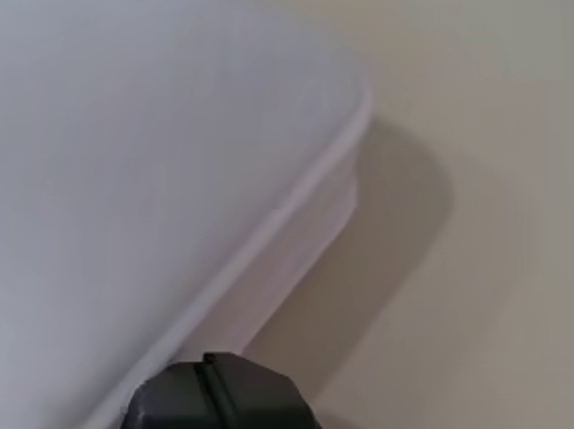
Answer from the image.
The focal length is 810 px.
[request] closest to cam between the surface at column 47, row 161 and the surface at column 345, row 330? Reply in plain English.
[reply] The surface at column 47, row 161, by the look of it.
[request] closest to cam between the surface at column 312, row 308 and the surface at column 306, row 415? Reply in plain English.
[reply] The surface at column 306, row 415, by the look of it.
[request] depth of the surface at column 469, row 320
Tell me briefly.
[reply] 12.0 cm from the camera.
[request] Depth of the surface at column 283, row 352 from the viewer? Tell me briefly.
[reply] Estimated at 11.5 cm.
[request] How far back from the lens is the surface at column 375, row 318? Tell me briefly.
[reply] Around 12.0 cm.
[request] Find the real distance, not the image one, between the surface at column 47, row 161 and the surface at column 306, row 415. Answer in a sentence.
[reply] They're about 4.6 cm apart.
